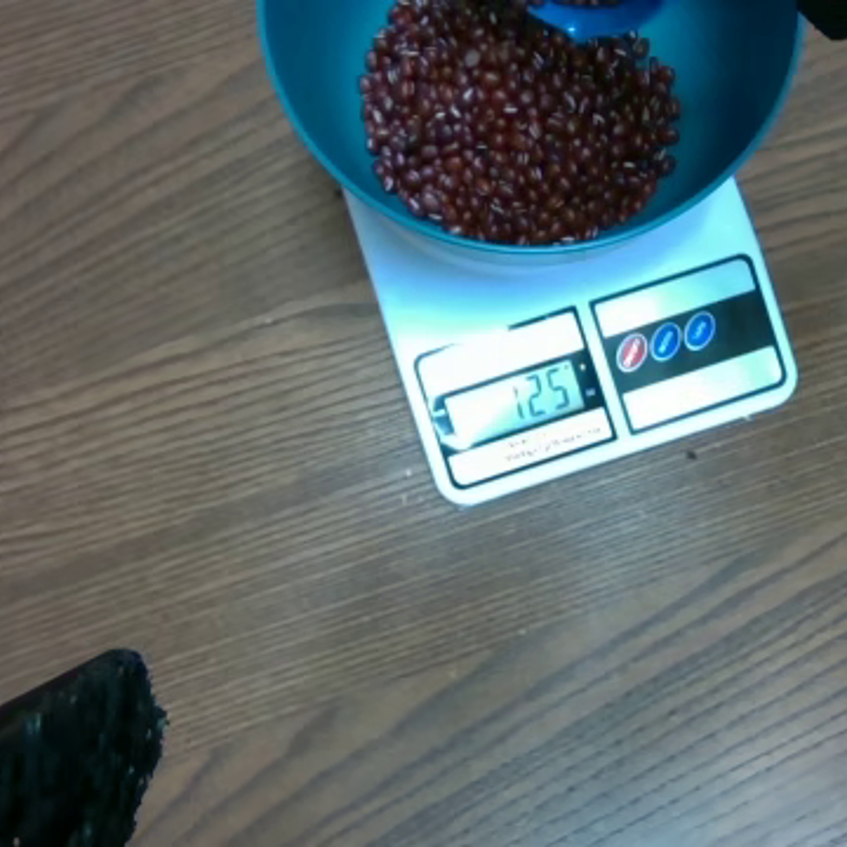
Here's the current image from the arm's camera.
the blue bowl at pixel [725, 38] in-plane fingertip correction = Right 7.1 centimeters; up 7.8 centimeters.
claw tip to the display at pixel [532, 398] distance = 21.2 centimeters.
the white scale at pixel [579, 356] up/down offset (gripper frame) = Down 3.6 centimeters.
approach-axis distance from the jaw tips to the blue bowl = 24.0 centimeters.
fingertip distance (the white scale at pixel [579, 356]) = 21.8 centimeters.
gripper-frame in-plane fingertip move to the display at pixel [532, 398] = Right 0.1 centimeters; down 5.1 centimeters.
